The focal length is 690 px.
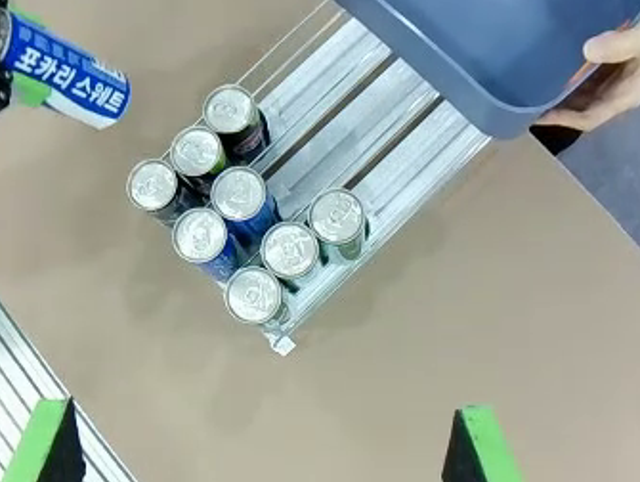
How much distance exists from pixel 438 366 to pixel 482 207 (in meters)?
0.180

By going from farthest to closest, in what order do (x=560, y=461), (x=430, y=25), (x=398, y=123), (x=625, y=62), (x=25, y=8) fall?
(x=25, y=8), (x=398, y=123), (x=560, y=461), (x=430, y=25), (x=625, y=62)

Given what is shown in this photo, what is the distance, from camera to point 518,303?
2.409 ft

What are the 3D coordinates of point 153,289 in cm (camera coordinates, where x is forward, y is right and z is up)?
(76.8, -18.8, -5.6)

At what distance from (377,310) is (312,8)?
370 millimetres

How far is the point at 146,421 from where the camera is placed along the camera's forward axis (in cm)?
74.3

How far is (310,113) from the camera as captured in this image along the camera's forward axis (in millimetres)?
783

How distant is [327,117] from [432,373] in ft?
1.016

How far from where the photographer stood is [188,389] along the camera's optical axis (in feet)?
2.447

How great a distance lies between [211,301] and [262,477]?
203mm

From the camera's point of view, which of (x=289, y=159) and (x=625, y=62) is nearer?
(x=625, y=62)

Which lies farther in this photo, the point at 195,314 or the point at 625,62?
the point at 195,314

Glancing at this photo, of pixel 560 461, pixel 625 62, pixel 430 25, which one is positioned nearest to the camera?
pixel 625 62

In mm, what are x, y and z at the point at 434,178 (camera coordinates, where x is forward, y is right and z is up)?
(759, 128, 68)

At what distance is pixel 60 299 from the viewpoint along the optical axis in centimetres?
77.4

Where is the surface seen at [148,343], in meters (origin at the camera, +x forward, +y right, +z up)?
(0.758, -0.193, -0.116)

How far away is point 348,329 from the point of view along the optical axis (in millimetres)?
744

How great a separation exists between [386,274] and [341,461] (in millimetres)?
209

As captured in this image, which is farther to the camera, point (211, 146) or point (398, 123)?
point (398, 123)

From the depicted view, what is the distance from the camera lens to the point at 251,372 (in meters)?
0.744

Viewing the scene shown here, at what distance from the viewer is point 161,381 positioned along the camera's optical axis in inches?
29.48

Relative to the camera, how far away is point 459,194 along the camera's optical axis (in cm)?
75.9

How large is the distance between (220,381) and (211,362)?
0.078 ft
